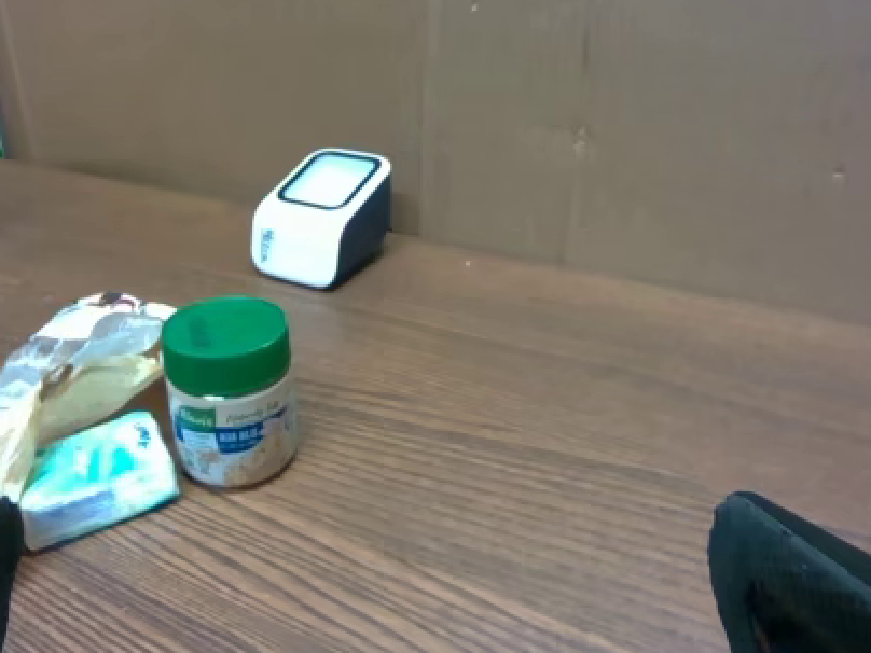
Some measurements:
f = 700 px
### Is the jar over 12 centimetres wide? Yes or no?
no

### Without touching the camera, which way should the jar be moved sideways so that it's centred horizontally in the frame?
right

